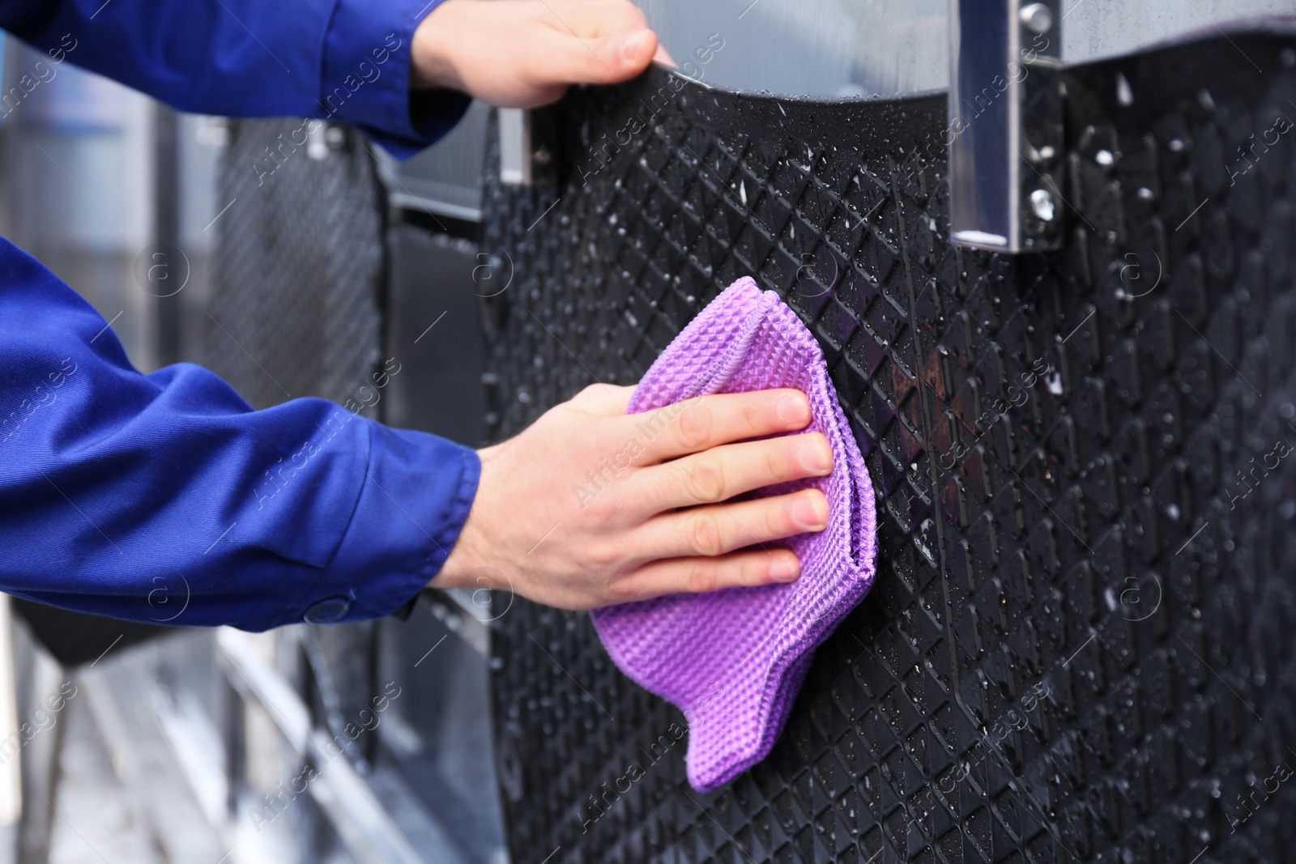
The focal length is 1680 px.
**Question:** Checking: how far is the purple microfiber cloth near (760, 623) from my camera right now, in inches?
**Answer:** 32.8

